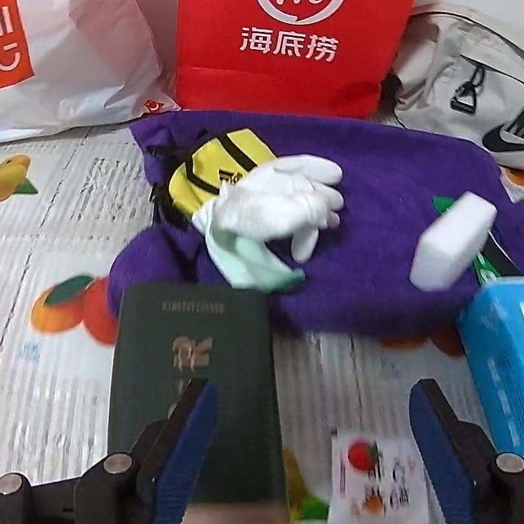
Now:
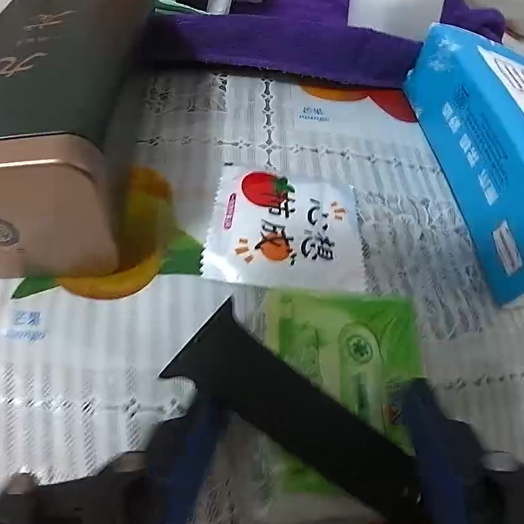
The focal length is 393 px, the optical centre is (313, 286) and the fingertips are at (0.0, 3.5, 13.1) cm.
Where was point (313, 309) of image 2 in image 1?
out of view
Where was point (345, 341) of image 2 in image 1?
out of view
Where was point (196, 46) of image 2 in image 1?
[298, 320]
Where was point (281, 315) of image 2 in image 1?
out of view
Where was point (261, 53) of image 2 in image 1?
[350, 325]
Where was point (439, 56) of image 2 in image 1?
[490, 317]
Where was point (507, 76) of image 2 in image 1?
out of view
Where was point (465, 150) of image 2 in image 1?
[501, 400]
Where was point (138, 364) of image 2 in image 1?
out of view
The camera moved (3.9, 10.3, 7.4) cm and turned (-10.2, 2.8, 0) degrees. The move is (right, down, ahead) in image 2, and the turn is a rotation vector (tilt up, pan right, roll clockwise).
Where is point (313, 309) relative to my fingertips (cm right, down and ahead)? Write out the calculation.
Same point in image 1: out of view, so can't triangulate
Depth by eye ~ 12.1 cm
Right of the camera = (x - centre x) * depth / focal length = (313 - 313) * 12.1 / 393 = 0.0 cm
Down from the camera = (y - centre y) * depth / focal length = (309 - 286) * 12.1 / 393 = 0.7 cm
From the fingertips = (right, down, depth) - fingertips = (0.0, 0.7, 12.1) - (0.0, 3.5, 13.1) = (0.0, -2.8, -1.0) cm
Between the fingers? no
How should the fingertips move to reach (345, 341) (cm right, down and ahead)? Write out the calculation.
Same point in image 1: out of view, so can't triangulate
Depth by eye ~ 11.9 cm
Right of the camera = (x - centre x) * depth / focal length = (345 - 313) * 11.9 / 393 = 1.0 cm
Down from the camera = (y - centre y) * depth / focal length = (341 - 286) * 11.9 / 393 = 1.7 cm
From the fingertips = (right, down, depth) - fingertips = (1.0, 1.7, 11.9) - (0.0, 3.5, 13.1) = (1.0, -1.8, -1.2) cm
Between the fingers? no
